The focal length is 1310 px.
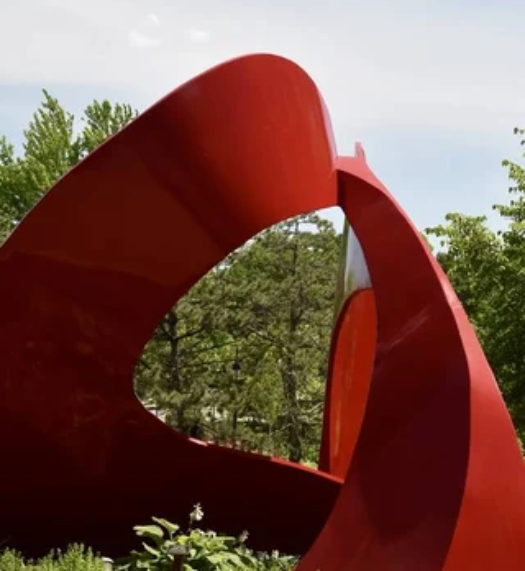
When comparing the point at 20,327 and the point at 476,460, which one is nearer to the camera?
the point at 476,460

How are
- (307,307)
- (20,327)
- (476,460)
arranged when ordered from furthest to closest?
(307,307) → (20,327) → (476,460)

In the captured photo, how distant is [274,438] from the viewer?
33663 millimetres

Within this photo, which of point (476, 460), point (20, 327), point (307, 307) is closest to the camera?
point (476, 460)

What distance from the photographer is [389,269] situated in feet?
33.1

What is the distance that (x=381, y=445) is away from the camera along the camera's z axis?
30.7ft

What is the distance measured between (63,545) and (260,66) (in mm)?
4411

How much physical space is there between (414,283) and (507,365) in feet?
37.3

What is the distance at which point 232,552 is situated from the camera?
1057 centimetres

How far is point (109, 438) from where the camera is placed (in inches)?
444

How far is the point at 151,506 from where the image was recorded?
458 inches

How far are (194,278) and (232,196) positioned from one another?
77cm

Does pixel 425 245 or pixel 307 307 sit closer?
pixel 425 245

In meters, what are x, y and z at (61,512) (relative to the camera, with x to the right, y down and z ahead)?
(-1.71, 1.93, 11.27)

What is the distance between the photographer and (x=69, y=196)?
10274 millimetres

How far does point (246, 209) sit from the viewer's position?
11.1 m

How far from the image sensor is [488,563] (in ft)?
28.4

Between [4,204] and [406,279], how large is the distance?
32347 millimetres

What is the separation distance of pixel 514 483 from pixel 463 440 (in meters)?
0.43

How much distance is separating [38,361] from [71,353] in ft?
0.94

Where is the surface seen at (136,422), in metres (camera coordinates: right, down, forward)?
(-1.08, 1.17, 11.33)

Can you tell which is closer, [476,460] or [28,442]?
[476,460]

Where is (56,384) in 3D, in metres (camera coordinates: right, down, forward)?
(-1.70, 0.82, 10.87)
